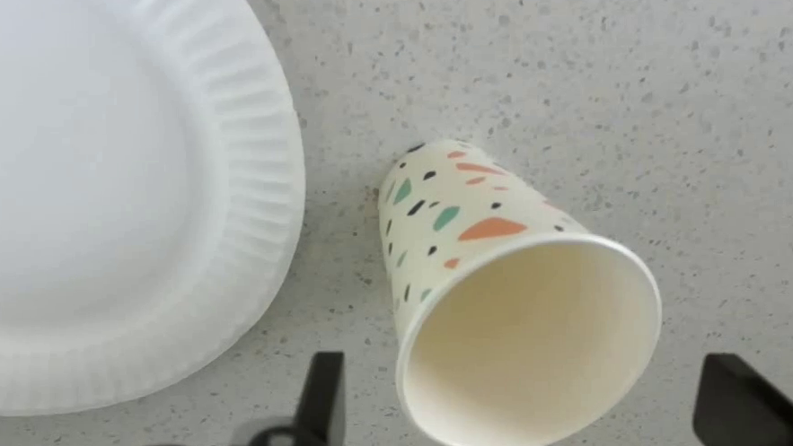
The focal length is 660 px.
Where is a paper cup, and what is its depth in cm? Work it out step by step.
Position in the image: (527, 297)
Endpoints: (415, 421), (557, 209)
Size in the image = sqrt((557 - 415)^2 + (421 - 209)^2) = 255 px
Actual size: about 7.9 cm
Distance from the camera = focal length * actual size / size in the image = 660 * 7.9 / 255 = 20.4 cm
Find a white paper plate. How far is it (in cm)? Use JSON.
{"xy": [60, 176], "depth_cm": 23.8}
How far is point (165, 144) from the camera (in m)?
0.238
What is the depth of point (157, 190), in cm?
24.8
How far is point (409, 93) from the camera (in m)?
0.251
